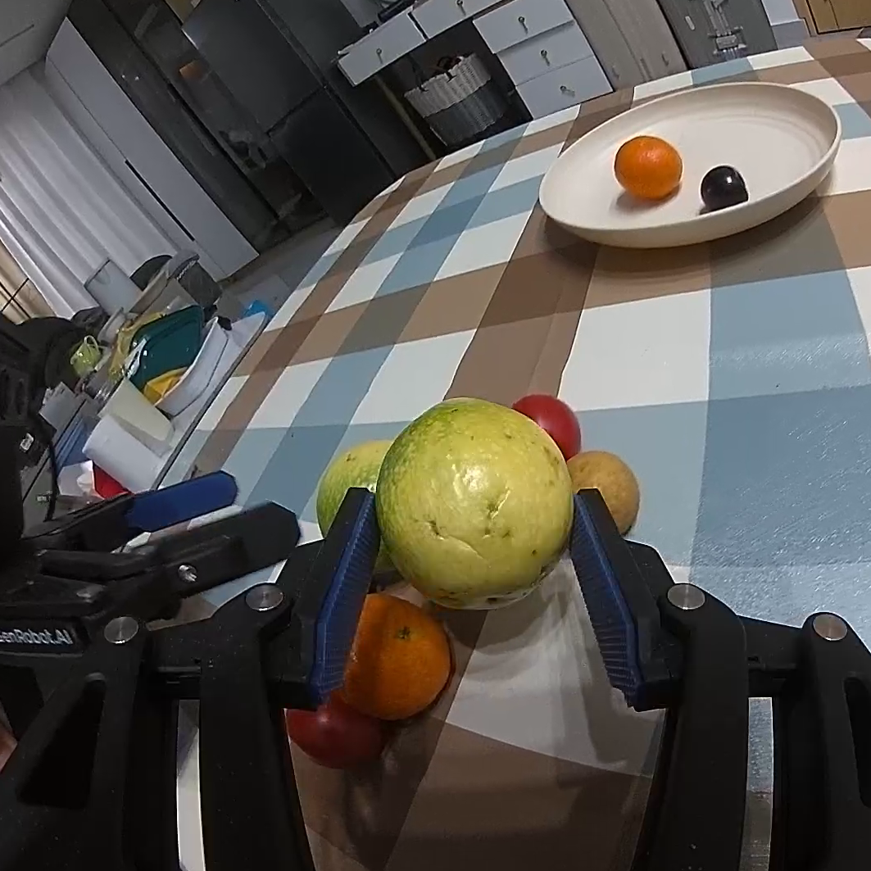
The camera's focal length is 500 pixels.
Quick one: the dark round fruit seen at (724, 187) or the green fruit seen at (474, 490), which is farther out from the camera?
the dark round fruit

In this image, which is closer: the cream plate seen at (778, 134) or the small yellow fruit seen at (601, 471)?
the small yellow fruit

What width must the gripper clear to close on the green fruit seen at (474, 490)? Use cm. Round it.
4cm

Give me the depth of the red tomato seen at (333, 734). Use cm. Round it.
12cm

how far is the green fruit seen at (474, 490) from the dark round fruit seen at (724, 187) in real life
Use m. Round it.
0.20m

